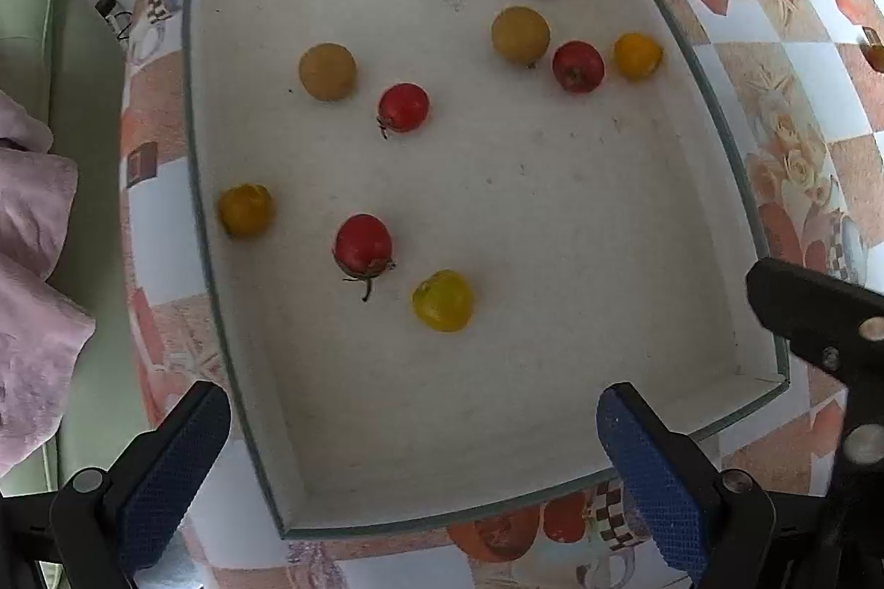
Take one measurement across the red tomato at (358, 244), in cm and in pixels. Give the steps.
Physical span: about 2.4 cm
Endpoints: (342, 224), (383, 274)
Span in the image = sqrt((383 - 342)^2 + (274 - 224)^2) = 65 px
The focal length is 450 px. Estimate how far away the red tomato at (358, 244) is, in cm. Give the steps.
Depth = focal length * physical span / span in the image = 450 * 2.4 / 65 = 16.6 cm
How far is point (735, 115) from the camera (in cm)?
17.6
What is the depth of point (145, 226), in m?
0.190
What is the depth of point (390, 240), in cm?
16.9
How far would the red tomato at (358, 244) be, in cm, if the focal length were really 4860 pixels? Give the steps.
Depth = focal length * physical span / span in the image = 4860 * 2.4 / 65 = 179.4 cm
